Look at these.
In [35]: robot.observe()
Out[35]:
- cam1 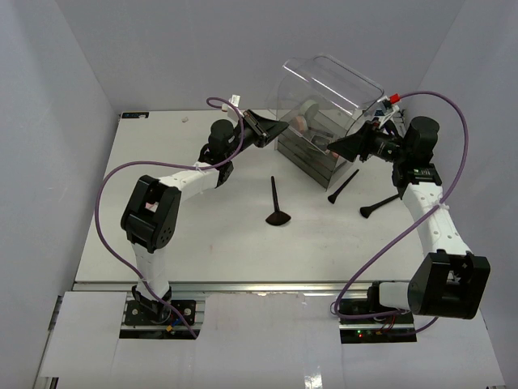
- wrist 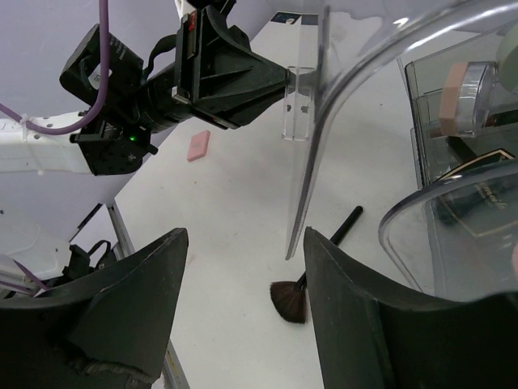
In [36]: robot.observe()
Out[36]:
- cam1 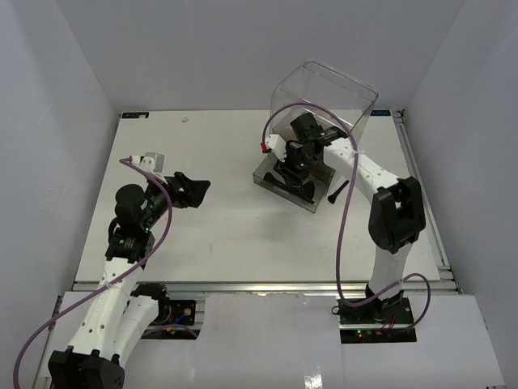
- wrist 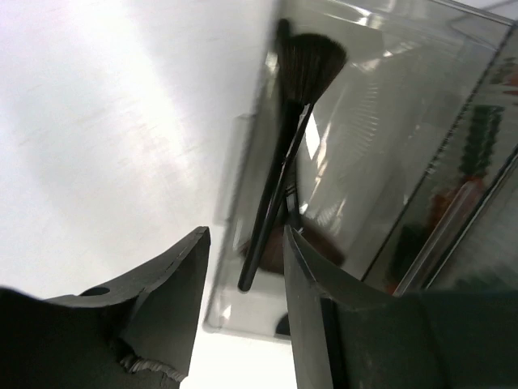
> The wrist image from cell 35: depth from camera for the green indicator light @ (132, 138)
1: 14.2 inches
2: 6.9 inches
1
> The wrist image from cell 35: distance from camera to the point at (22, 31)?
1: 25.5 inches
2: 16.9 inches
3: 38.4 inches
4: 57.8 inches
1
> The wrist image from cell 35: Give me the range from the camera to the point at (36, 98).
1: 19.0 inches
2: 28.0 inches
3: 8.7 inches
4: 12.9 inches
2
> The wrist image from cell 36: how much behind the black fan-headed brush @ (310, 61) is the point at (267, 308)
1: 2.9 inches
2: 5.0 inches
1
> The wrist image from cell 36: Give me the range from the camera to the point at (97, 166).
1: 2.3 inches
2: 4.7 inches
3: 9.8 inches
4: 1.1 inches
3
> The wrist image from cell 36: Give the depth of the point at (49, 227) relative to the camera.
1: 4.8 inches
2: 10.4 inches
2
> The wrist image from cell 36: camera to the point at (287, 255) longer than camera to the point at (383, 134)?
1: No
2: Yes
1
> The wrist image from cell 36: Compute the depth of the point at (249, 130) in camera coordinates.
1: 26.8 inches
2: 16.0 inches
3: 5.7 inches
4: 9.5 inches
4
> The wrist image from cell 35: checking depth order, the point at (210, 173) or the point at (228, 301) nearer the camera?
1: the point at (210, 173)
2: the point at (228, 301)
2
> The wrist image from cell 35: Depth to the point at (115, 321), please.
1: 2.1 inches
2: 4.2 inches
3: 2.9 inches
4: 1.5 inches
3
